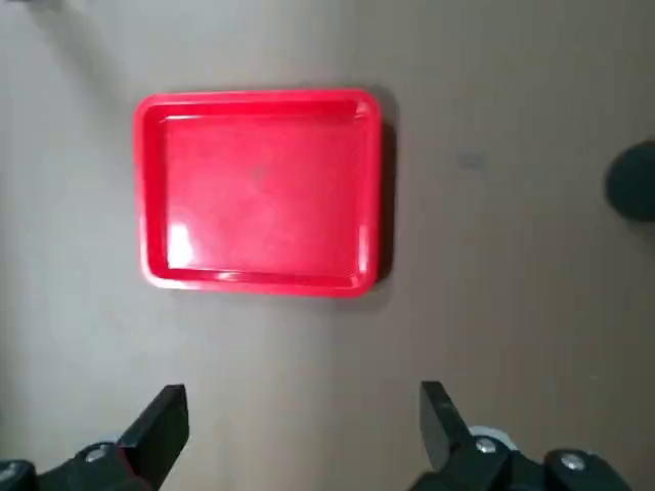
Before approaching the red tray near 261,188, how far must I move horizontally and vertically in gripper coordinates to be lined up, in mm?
86 millimeters to the left / 89 millimeters up
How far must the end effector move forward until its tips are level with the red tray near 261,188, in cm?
40.5 centimeters
